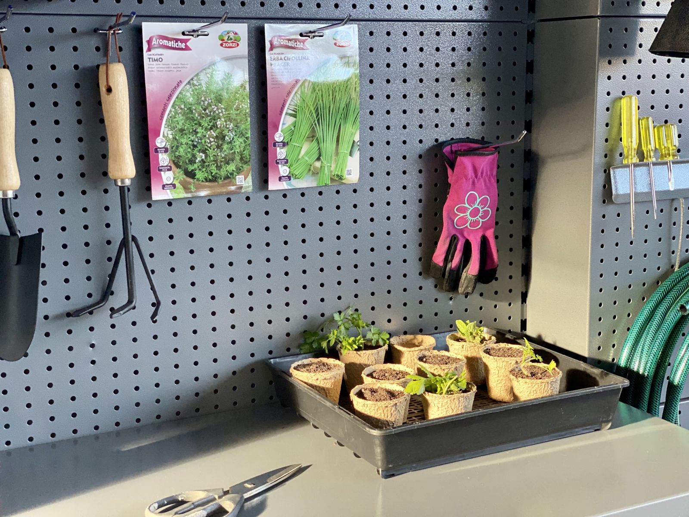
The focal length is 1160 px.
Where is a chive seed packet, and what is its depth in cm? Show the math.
Pixel: (312, 106)
Edges: (312, 25), (312, 186)
Size in pixels = 186 − 25 = 161 px
Real size ≈ 20.0 cm
Depth = focal length × real size / size in pixels = 1160 × 20.0 / 161 = 144.1 cm
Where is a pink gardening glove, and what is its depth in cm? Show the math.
Pixel: (467, 219)
Edges: (463, 293), (471, 138)
Size in pixels = √((471 − 463)² + (293 − 138)²) = 155 px
Real size ≈ 20.5 cm
Depth = focal length × real size / size in pixels = 1160 × 20.5 / 155 = 153.4 cm
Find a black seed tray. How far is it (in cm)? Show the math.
Pixel: (462, 430)
Edges: (286, 405), (616, 403)
Size in pixels = √((616 − 286)² + (405 − 403)²) = 330 px
Real size ≈ 38.0 cm
Depth = focal length × real size / size in pixels = 1160 × 38.0 / 330 = 133.6 cm
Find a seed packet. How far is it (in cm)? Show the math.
Pixel: (197, 109)
Edges: (193, 23), (201, 194)
Size in pixels = √((201 − 193)² + (194 − 23)²) = 171 px
Real size ≈ 20.4 cm
Depth = focal length × real size / size in pixels = 1160 × 20.4 / 171 = 138.4 cm
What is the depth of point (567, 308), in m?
1.555
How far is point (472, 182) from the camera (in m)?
1.524
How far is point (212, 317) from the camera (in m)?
1.446
